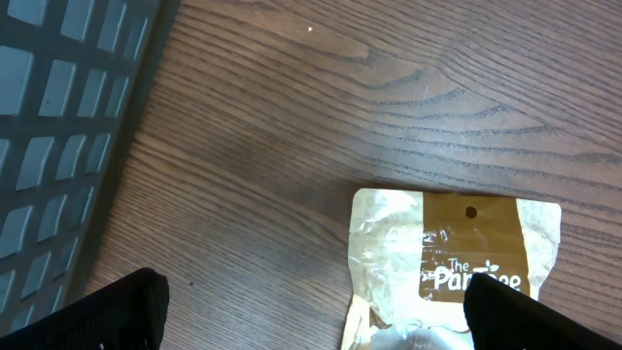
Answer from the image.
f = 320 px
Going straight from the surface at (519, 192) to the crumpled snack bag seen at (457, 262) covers 8.0 cm.
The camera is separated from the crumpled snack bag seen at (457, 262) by 19.0 cm.
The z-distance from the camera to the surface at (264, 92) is 23.0 cm.
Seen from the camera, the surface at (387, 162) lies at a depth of 22.9 cm.
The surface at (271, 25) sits 22.4 cm from the camera.
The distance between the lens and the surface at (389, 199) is 21.4 cm.
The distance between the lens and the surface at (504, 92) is 21.7 cm.
